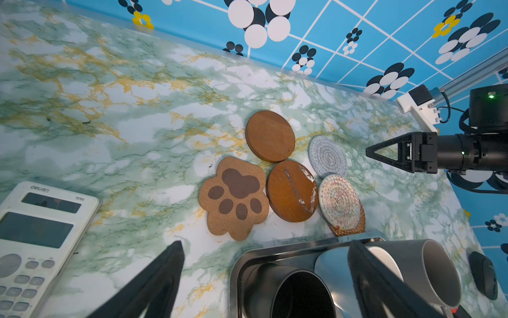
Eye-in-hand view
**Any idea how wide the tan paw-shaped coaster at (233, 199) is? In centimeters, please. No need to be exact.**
12 cm

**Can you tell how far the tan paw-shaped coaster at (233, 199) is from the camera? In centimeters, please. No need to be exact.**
29 cm

